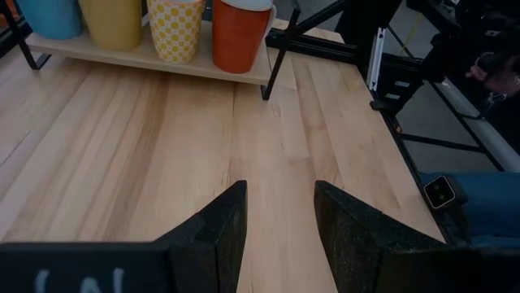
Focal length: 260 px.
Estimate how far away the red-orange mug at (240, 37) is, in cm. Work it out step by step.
Physical size ≈ 8.7 cm
Opposite edges: (212, 37), (264, 37)
Size in the image = 264 - 212 = 52 px
Depth = focal length × physical size / size in the image = 260 × 8.7 / 52 = 43.5 cm
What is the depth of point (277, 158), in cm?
43.0
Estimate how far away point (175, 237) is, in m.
0.062
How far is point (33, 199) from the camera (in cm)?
29.9
